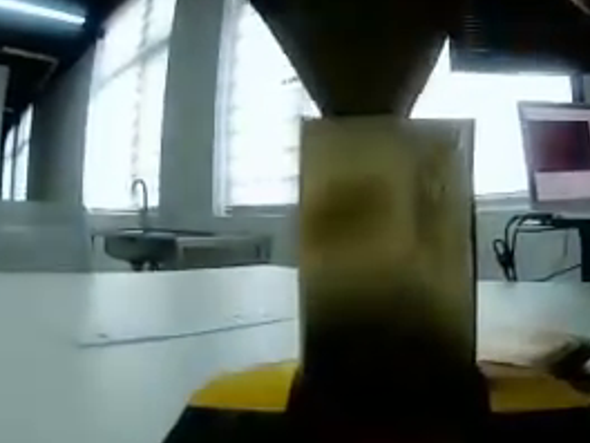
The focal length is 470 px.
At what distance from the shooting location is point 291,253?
6.681 ft

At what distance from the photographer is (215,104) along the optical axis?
2474 millimetres

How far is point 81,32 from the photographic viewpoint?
15.922 ft

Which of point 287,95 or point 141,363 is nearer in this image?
point 141,363

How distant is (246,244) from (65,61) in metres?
4.845

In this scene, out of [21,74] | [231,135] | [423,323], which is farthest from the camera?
[21,74]

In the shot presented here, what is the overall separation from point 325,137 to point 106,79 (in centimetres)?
460.8

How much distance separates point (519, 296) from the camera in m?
0.692

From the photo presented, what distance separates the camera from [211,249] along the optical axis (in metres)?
1.820

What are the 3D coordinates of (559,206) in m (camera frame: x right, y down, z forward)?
(0.526, -0.018, 0.841)

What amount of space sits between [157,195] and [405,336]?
3128mm

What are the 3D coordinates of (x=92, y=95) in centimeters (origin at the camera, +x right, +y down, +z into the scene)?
(-209.8, -117.1, 436.1)

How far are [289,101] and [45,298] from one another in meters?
1.559

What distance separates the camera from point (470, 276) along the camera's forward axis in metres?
0.093

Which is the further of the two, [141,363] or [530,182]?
[530,182]

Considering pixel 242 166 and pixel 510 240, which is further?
pixel 242 166

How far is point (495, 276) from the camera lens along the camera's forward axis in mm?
1314

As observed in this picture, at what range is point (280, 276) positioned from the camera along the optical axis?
1.150 metres

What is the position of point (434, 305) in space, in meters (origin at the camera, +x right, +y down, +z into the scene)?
(0.027, 0.017, 0.091)

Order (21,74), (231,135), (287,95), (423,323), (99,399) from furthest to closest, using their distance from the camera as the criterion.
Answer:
(21,74)
(231,135)
(287,95)
(99,399)
(423,323)

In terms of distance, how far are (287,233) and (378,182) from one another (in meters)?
1.971

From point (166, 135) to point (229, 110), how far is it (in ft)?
2.468

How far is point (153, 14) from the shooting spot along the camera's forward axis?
11.128 ft
